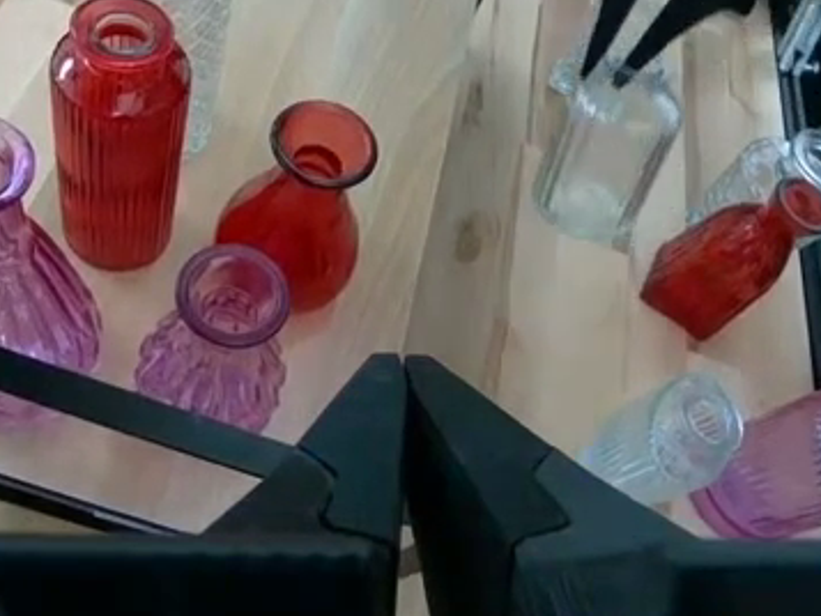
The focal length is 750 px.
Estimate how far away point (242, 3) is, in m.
0.467
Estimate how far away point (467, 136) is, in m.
0.521
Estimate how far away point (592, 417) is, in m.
0.436
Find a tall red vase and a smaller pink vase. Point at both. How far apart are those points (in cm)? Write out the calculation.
Tall red vase: at (118, 65), depth ≈ 25.4 cm
Smaller pink vase: at (210, 368), depth ≈ 25.4 cm
Gap across the image ≈ 10.8 cm
Depth gap = 25.4 − 25.4 = 0.0 cm
Straight-line distance = √(gap across the image² + depth gap²) = √(10.8² + 0.0²) = 10.8 cm
